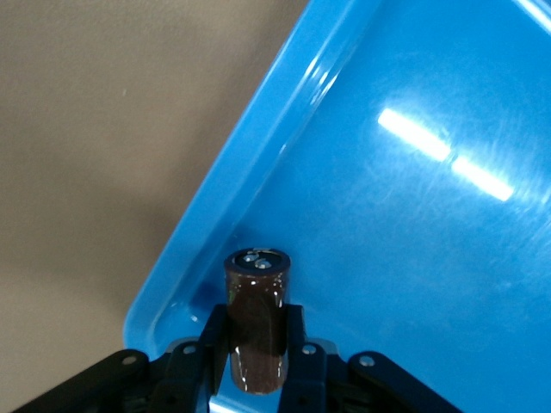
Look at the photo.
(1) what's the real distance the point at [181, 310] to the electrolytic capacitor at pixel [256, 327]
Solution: Around 1.8 inches
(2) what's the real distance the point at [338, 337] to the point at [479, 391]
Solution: Around 3.8 inches
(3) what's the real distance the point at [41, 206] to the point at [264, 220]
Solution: Around 4.3 inches
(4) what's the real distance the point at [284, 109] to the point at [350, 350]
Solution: Around 5.5 inches
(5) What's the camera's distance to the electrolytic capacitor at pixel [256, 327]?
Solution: Around 5.5 inches
